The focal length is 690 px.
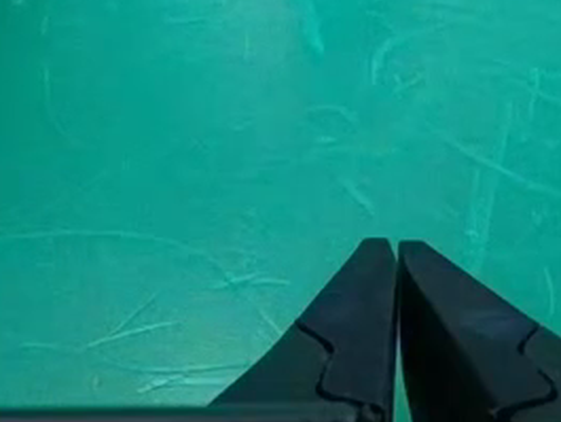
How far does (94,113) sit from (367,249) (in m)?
0.109

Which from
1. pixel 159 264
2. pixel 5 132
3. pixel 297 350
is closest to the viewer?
pixel 297 350

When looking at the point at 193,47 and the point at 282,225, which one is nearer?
the point at 282,225

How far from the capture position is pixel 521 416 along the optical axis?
0.188ft

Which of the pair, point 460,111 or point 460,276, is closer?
point 460,276

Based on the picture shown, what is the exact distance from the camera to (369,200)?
168mm

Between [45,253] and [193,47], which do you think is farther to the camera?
[193,47]

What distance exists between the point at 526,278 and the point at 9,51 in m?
0.154

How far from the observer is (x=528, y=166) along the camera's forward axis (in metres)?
0.171

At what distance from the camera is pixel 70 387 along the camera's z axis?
0.485 feet

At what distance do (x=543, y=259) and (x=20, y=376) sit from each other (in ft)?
0.386

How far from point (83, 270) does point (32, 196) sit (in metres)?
0.026

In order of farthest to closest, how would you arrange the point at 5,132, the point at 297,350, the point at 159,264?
the point at 5,132, the point at 159,264, the point at 297,350

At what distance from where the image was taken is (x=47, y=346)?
0.153 meters

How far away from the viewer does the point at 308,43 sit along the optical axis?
196 mm

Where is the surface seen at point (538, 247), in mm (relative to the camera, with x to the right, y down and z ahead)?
(61, 8, 159)

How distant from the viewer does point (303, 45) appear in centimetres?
19.6

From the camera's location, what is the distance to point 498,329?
7.3cm

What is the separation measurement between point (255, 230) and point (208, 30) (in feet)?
0.229

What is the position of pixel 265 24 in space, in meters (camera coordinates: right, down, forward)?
(-0.004, -0.056, 0.201)

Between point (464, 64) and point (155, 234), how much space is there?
9.7 centimetres

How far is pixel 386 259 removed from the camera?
0.321ft

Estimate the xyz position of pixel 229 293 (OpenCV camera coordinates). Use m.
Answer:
(-0.011, 0.018, 0.157)
